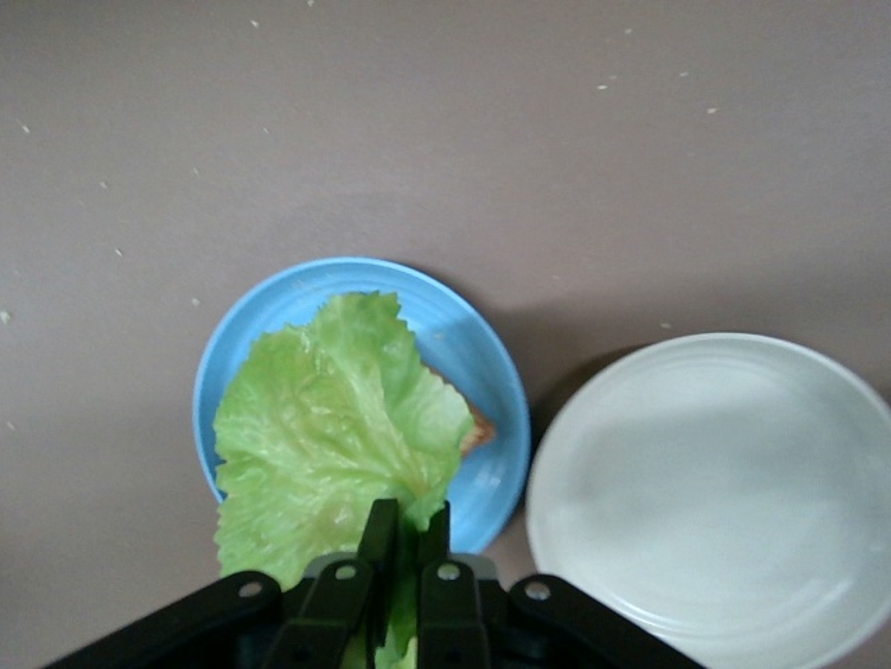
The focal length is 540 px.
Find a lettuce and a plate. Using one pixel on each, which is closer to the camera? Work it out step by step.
Lettuce: at (336, 421), depth ~ 16.7 cm
Plate: at (710, 484), depth ~ 30.4 cm
Comparison: 16.7 < 30.4
Closer: lettuce
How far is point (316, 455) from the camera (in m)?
0.169
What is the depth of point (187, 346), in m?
0.345
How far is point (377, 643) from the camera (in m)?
0.128
